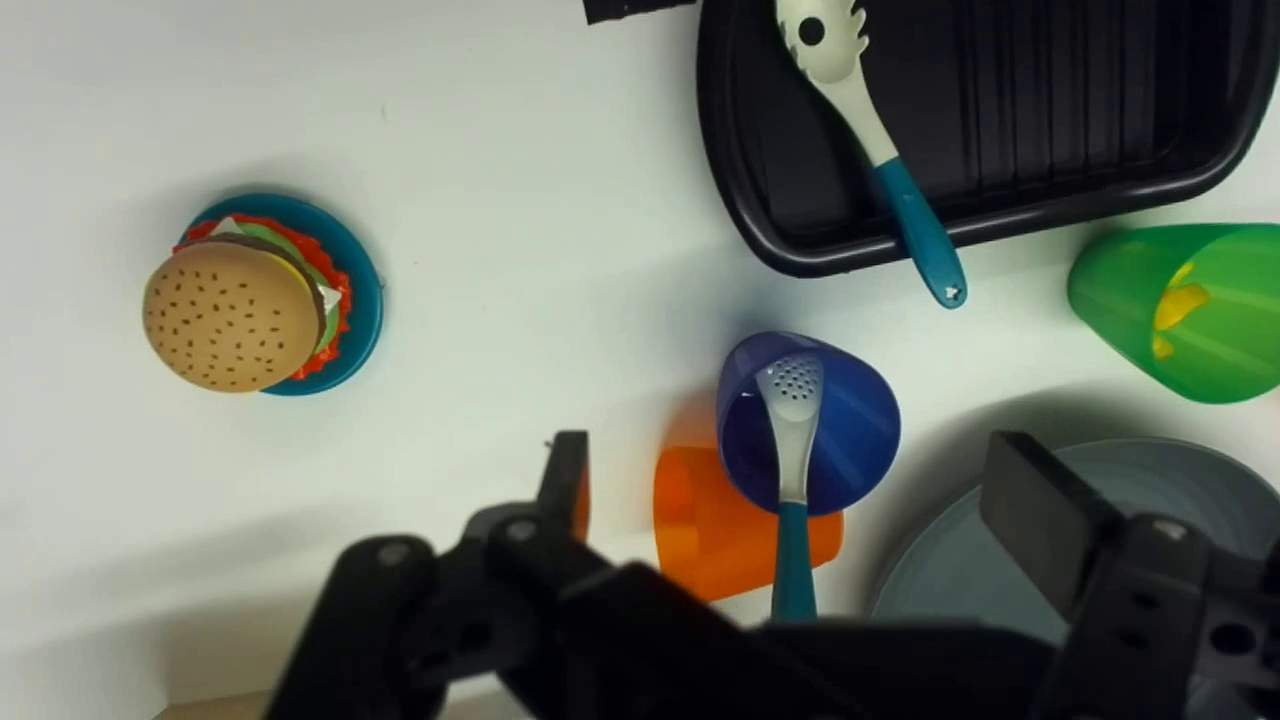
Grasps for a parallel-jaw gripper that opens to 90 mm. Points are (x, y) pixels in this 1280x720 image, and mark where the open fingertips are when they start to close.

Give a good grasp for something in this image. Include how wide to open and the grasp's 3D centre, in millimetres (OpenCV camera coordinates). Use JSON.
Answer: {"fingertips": [[196, 208], [262, 405]], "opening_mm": 90, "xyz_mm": [-181, -22, 322]}

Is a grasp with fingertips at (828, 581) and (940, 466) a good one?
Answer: No

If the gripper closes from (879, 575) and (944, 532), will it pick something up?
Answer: No

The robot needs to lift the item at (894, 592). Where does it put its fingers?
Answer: [[850, 592], [975, 513]]

